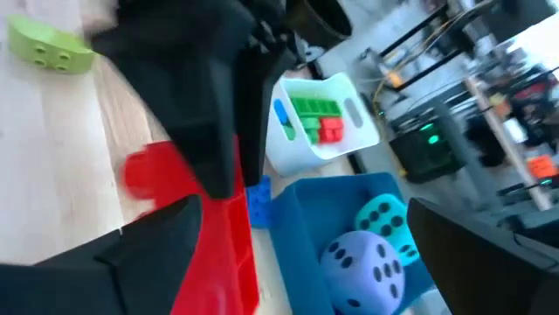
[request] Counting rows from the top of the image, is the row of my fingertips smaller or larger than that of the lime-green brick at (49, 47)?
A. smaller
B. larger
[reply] B
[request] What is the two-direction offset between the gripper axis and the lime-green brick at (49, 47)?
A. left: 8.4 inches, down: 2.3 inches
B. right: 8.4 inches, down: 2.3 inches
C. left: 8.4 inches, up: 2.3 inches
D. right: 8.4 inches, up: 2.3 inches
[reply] C
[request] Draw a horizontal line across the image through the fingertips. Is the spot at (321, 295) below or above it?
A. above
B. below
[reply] B
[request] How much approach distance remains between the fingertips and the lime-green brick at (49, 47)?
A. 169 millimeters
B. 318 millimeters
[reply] A
